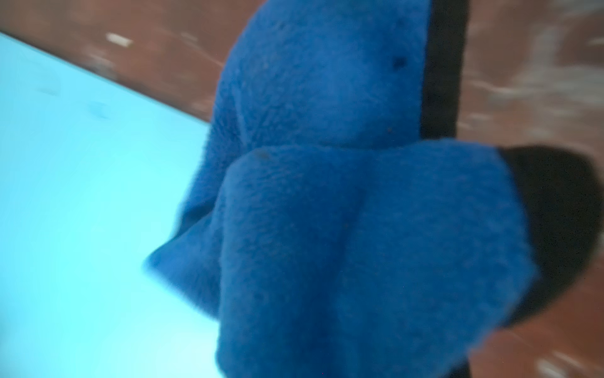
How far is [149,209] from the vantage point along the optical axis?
0.338 feet

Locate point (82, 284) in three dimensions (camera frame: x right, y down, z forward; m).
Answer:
(-0.125, 0.053, 0.123)

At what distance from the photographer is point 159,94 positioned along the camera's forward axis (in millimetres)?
92

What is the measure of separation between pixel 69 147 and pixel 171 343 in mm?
110

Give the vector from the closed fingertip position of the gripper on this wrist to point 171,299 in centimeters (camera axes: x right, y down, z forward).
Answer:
(-6.6, 0.5, 1.6)

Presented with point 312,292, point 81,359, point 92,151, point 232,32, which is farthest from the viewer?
point 81,359

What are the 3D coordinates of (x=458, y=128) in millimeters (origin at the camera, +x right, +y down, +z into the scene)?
(55, -18, 72)

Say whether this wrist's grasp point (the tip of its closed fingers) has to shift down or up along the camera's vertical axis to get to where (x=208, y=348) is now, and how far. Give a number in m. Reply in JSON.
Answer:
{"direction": "down", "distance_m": 0.030}

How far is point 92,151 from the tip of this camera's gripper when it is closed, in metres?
0.121

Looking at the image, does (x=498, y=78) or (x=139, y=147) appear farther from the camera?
(x=139, y=147)

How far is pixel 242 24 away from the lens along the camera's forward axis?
7.9cm

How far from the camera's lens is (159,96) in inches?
3.62

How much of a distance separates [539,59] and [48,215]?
0.226 metres

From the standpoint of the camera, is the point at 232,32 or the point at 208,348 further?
the point at 208,348

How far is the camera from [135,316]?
0.119 m

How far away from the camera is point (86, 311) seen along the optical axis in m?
0.126

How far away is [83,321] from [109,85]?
0.132 meters

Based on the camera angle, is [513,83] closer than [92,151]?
Yes

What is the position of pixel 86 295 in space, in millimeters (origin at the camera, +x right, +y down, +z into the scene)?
(-123, 60, 124)

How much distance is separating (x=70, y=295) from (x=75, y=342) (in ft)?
0.104

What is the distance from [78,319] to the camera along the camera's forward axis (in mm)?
129

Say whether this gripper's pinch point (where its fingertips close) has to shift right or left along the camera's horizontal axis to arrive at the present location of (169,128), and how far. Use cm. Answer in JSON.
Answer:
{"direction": "left", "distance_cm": 5.6}

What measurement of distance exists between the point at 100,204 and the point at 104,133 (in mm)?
36

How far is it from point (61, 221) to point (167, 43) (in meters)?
0.111

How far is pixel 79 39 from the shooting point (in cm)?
9.5

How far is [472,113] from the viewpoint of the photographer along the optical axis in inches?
2.76

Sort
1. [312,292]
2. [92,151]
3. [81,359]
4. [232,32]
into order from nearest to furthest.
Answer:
[312,292], [232,32], [92,151], [81,359]
